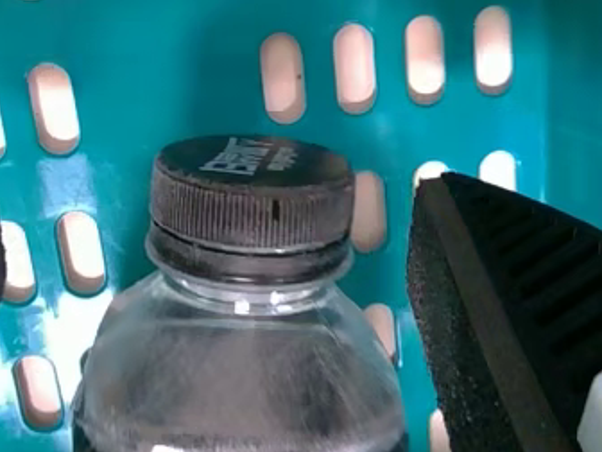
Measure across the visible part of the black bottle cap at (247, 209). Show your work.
Physical size ≈ 3.7 cm
Opposite edges: (150, 206), (351, 213)
Size in pixels = √((351 - 150)² + (213 - 206)²) = 201 px
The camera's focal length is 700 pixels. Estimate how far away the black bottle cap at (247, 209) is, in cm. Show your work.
Depth = focal length × physical size / size in pixels = 700 × 3.7 / 201 = 12.9 cm
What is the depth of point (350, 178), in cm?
13.1
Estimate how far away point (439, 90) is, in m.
0.174
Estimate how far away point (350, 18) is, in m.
0.168
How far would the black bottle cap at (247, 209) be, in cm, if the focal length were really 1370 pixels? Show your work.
Depth = focal length × physical size / size in pixels = 1370 × 3.7 / 201 = 25.2 cm
